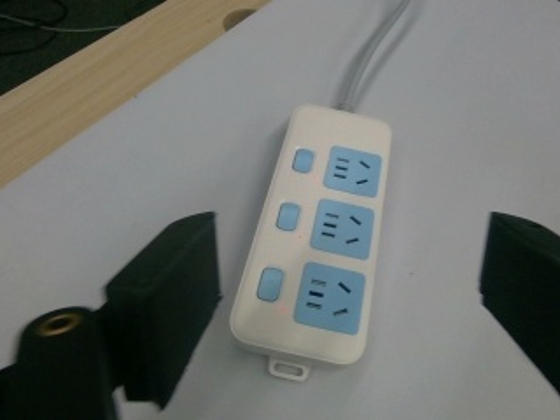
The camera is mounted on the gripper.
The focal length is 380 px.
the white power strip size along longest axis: 6.8 inches
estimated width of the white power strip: 2.7 inches
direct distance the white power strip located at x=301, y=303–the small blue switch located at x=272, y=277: 0.8 inches
